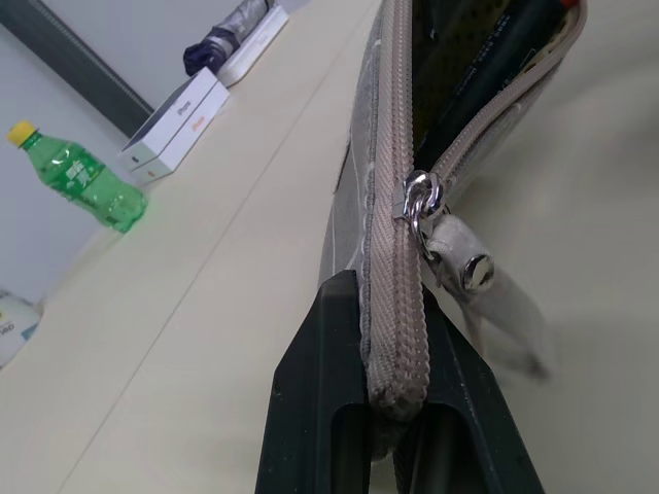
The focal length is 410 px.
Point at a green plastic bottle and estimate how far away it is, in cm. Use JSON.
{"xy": [65, 165], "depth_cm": 45.2}
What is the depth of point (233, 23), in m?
0.65
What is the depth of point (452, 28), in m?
0.12
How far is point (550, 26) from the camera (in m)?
0.12
